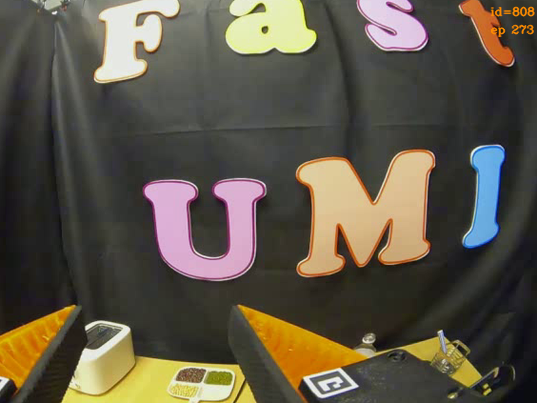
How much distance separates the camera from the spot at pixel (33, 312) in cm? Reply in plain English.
It's roughly 57.8 cm from the lens.
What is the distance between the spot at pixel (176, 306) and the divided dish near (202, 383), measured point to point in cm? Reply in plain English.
25.6 cm or so.
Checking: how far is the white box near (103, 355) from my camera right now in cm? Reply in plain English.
54.4 cm from the camera.
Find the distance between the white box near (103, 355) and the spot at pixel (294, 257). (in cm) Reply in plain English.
Roughly 51.7 cm.
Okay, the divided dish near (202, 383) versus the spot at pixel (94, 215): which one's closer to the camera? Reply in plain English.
Looks like the divided dish near (202, 383).
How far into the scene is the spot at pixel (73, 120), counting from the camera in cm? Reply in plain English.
It's about 72.8 cm away.
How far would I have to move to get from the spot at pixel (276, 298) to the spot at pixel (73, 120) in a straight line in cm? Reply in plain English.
I'd say 81.3 cm.
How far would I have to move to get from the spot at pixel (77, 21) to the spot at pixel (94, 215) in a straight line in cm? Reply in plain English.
My estimate is 75.8 cm.
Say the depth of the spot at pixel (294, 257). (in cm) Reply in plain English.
Approximately 73.6 cm.
